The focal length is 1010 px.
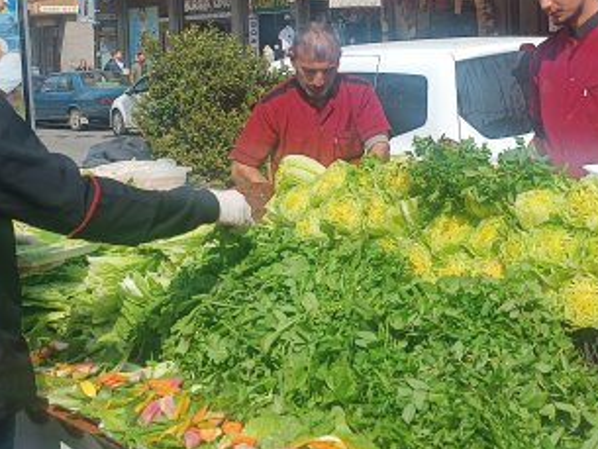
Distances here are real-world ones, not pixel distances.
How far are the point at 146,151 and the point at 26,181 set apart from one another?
22.8 feet

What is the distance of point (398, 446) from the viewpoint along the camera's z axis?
2342mm

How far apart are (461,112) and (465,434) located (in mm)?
5100

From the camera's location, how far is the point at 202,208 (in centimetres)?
288

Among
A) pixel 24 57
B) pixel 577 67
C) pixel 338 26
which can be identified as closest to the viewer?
pixel 577 67

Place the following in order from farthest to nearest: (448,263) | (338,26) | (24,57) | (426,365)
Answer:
(338,26) > (24,57) > (448,263) > (426,365)

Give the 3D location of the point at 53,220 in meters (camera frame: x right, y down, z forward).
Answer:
(-0.58, -0.02, 2.58)

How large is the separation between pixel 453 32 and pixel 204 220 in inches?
829

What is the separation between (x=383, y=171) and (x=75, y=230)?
1.15 m

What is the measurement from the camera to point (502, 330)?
2.38 metres

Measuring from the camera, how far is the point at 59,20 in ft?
143

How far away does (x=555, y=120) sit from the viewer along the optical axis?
4.23 metres

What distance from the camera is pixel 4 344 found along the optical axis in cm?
273

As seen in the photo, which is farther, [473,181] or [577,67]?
[577,67]

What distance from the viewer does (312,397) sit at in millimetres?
2604

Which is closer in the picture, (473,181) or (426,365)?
(426,365)

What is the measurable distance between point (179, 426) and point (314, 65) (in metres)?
2.92

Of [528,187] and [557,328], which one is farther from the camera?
[528,187]

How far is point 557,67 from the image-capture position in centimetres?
417

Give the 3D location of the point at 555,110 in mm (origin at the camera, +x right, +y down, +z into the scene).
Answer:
(1095, -479, 4210)

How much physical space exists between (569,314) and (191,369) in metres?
1.05

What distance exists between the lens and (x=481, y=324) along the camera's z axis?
7.87ft

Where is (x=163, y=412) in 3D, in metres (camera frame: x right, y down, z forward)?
(-0.33, 0.46, 2.70)
